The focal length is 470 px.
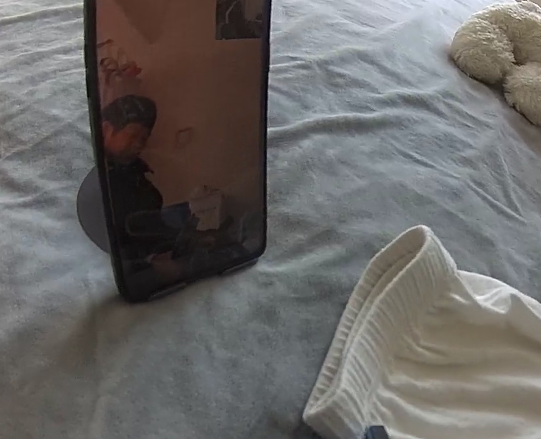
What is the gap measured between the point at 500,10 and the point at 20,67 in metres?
0.556

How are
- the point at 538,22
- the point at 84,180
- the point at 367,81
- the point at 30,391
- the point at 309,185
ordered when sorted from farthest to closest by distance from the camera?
the point at 538,22 > the point at 367,81 > the point at 309,185 > the point at 84,180 > the point at 30,391

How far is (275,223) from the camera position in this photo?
24.4cm

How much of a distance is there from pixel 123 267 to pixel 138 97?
0.068 m

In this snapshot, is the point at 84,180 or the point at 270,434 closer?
the point at 270,434

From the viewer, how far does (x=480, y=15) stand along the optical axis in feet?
1.774

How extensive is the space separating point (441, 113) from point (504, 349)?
0.845 ft

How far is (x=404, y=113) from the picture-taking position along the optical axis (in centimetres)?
36.8

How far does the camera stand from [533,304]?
209mm

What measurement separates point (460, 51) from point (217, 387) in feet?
1.648

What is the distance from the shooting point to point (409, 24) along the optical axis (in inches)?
21.90

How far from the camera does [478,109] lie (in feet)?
1.403

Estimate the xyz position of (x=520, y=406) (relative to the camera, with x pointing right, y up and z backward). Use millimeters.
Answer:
(114, -83, -179)

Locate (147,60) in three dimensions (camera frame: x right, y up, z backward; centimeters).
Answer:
(-4.6, 6.0, -16.3)

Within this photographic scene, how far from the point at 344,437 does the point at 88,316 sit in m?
0.115

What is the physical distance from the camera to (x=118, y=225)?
179mm

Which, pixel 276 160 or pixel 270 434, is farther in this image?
pixel 276 160

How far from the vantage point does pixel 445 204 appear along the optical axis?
0.962 feet

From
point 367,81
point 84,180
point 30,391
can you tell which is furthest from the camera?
point 367,81

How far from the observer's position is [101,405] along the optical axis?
0.511 feet

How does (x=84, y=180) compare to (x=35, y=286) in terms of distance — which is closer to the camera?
(x=35, y=286)

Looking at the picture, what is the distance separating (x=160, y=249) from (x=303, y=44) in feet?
0.943

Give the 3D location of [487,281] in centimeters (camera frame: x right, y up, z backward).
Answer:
(10.8, -2.8, -21.5)
